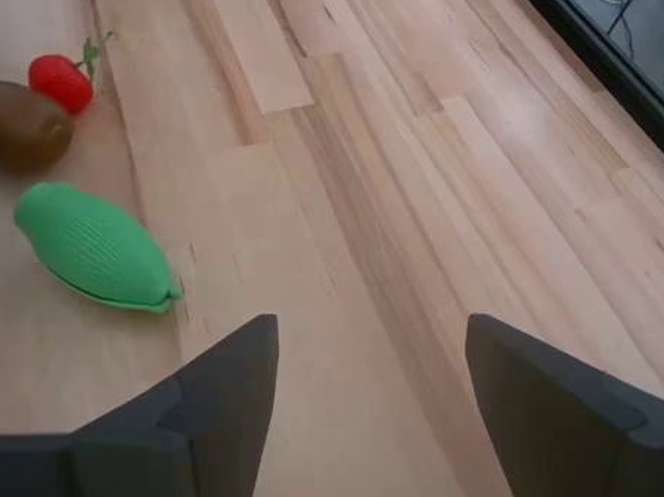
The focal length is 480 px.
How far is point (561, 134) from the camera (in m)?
0.37
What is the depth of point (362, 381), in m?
0.26
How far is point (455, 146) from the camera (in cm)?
35.2
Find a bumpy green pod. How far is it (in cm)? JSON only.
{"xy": [96, 249], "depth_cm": 23.8}
